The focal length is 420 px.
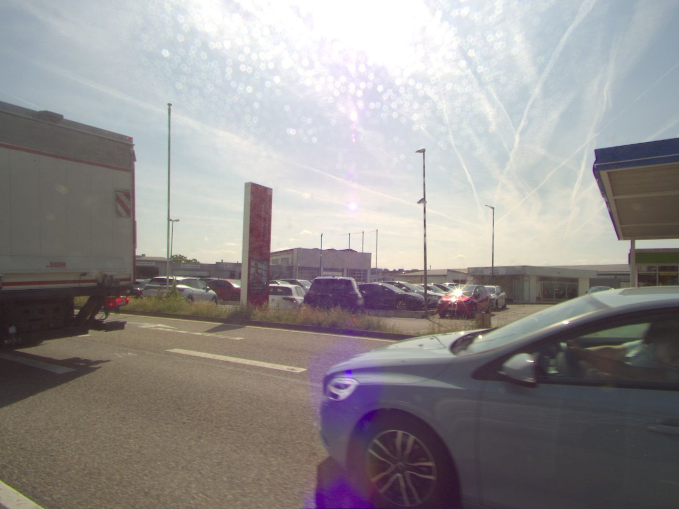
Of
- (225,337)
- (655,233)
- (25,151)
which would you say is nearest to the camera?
(25,151)

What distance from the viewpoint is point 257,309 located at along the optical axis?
1219 cm

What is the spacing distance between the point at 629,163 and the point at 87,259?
1433 centimetres

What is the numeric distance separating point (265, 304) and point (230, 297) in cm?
1732

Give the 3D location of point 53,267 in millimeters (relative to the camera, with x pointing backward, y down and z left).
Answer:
(-6146, 179, 4179)

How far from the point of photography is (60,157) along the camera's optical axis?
628 cm

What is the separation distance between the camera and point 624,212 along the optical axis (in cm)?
1999

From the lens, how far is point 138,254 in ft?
23.5

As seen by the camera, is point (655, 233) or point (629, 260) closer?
point (655, 233)

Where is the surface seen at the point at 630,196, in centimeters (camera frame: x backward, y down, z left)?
(-1627, -221, -1146)

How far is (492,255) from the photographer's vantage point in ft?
118

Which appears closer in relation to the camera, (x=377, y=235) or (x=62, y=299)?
(x=62, y=299)

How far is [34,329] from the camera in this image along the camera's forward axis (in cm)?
624

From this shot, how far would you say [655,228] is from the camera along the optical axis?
2442 centimetres

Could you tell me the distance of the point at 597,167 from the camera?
13.1 meters

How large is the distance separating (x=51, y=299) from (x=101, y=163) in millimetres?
2215

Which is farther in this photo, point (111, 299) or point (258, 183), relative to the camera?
point (258, 183)

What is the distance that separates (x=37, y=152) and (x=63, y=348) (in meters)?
3.68

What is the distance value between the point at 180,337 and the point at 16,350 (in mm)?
2842

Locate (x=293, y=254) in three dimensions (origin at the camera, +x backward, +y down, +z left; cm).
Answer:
(-6902, 1, 771)

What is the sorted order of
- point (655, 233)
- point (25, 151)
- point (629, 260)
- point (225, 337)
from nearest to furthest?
point (25, 151), point (225, 337), point (655, 233), point (629, 260)

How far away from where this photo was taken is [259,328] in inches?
423

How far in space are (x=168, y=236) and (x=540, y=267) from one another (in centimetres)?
3446
